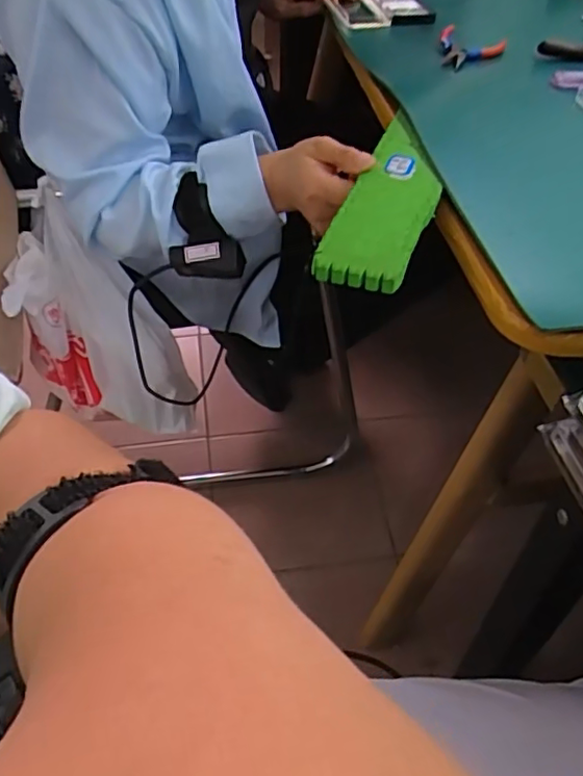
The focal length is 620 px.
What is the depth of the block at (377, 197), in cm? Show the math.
Endpoints: (408, 122), (315, 278)
Actual size: about 13.9 cm
Apparent size = sqrt((408 - 315)^2 + (278 - 122)^2) = 182 px
Distance from the camera = focal length * actual size / apparent size = 620 * 13.9 / 182 = 47.4 cm
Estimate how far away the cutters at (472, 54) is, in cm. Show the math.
Endpoints: (439, 35), (503, 53)
Actual size: about 7.1 cm
Apparent size = sqrt((503 - 439)^2 + (53 - 35)^2) = 66 px
Distance from the camera = focal length * actual size / apparent size = 620 * 7.1 / 66 = 66.7 cm
